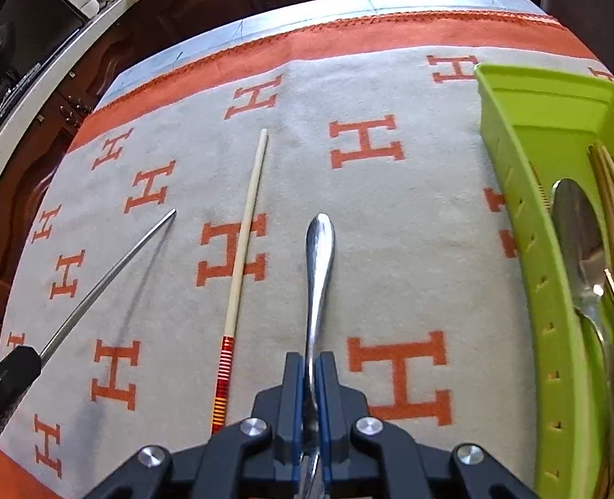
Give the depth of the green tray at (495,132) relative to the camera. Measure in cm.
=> 15.0cm.
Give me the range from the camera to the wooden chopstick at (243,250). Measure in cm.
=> 18.6cm.
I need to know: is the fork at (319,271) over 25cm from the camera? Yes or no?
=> No.
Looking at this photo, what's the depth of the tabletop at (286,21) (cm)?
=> 34.5cm.
